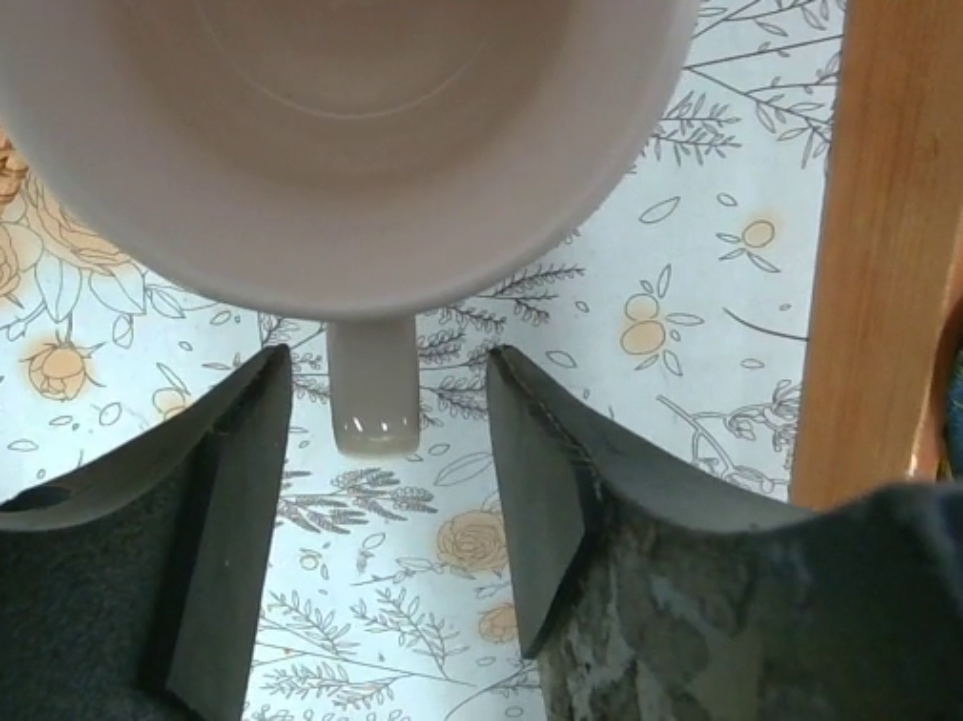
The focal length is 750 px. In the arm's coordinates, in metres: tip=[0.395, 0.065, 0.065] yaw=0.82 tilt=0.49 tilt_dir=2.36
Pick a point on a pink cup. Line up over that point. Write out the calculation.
Pink cup: pixel (328, 16)
Where the gripper would land: (388, 365)
Gap right in the picture ≈ -0.010 m
Gap up in the picture ≈ 0.065 m
Picture right, in the arm's axes = (cos(yaw), sin(yaw)) = (cos(0.82), sin(0.82)) = (0.682, 0.731)
Picture up, in the arm's axes = (-sin(yaw), cos(yaw)) = (-0.731, 0.682)
Move = gap right * picture right + gap up * picture up = -0.010 * (0.682, 0.731) + 0.065 * (-0.731, 0.682) = (-0.054, 0.037) m
Goal = tip + move = (0.395, 0.065) + (-0.054, 0.037) = (0.341, 0.102) m
Distance to move = sqrt((-0.054)^2 + 0.037^2) = 0.065 m
Already lined up (within 0.02 m)? 0.065 >= 0.02, so no
